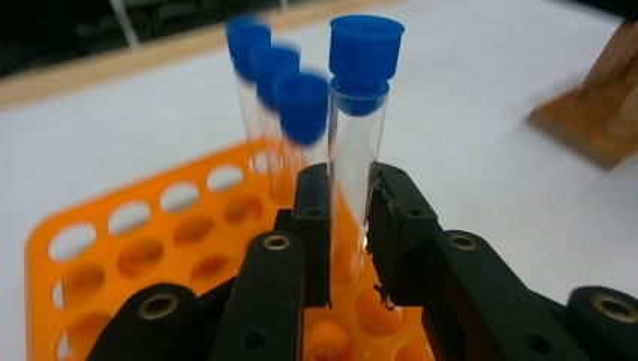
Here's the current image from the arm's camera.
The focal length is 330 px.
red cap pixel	not in the image
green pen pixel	not found
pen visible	N
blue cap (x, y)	x=364, y=54
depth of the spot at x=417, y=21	0.39 m
